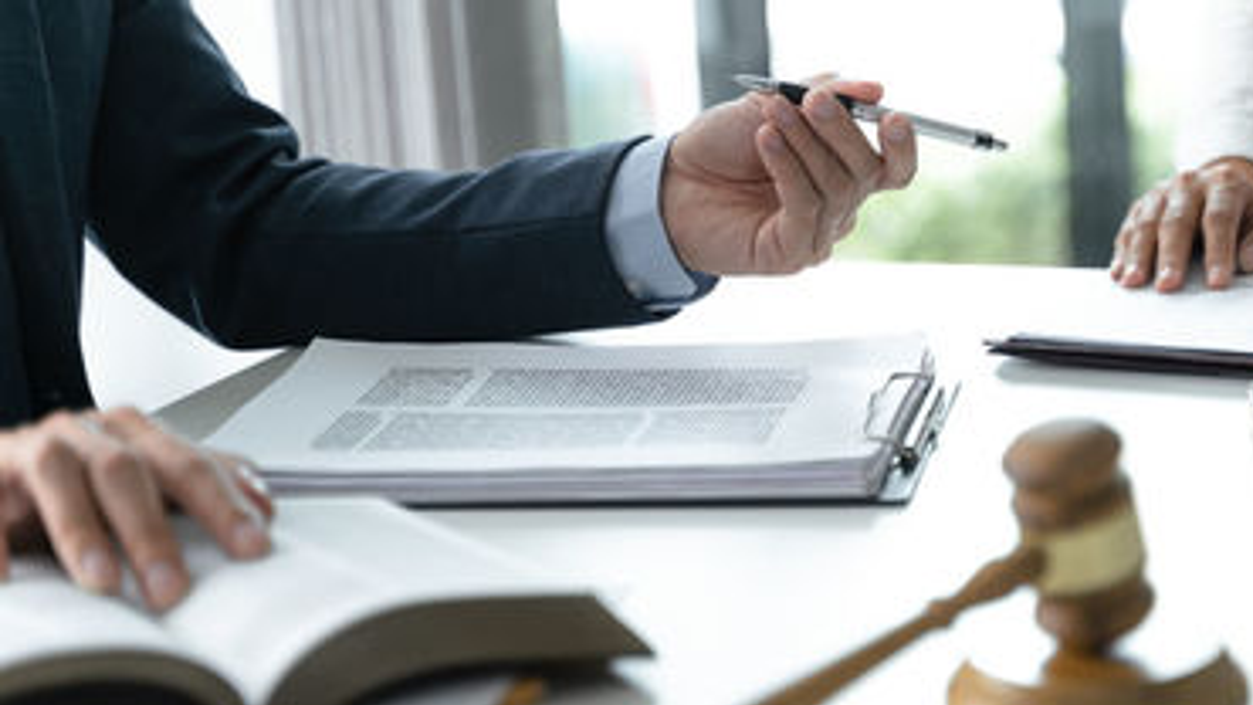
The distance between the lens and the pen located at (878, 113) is 5.0ft.
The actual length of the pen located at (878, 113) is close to 0.4ft.
